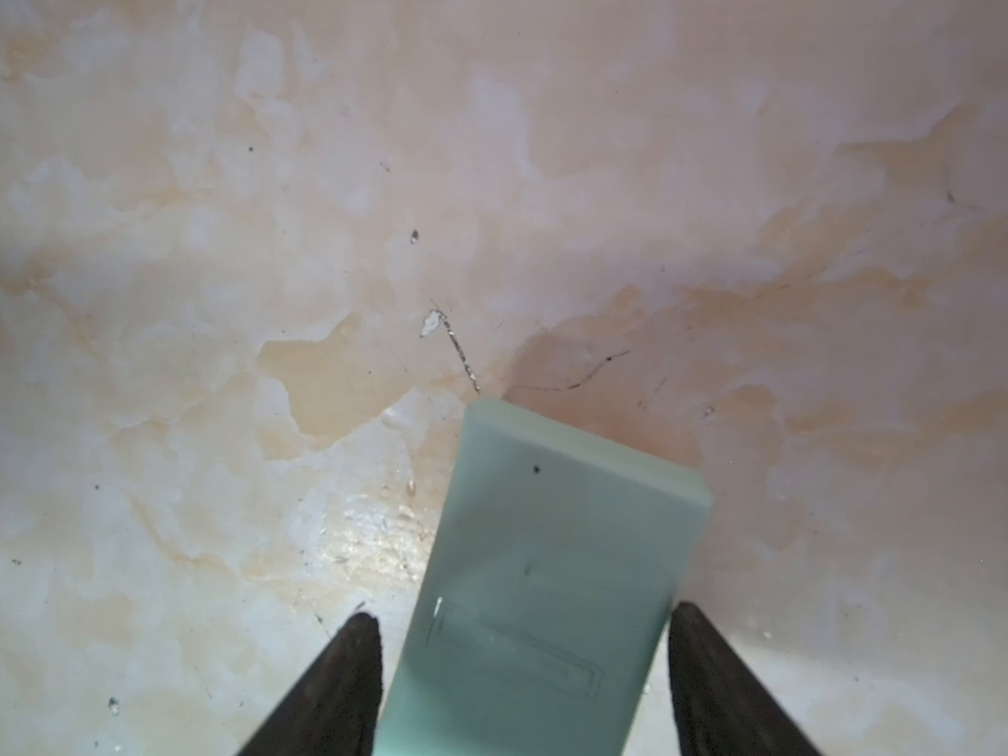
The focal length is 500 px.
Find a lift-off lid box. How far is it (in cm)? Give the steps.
Location: (556, 542)
Edge pixels: (420, 589), (650, 670)
Apparent span = sqrt((650 - 420)^2 + (670 - 589)^2) = 244 px
Real span ≈ 4.8 cm
Depth = focal length * real span / apparent span = 500 * 4.8 / 244 = 9.8 cm
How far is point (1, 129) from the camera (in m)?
0.14
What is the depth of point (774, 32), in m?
0.11
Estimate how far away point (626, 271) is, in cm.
12.1
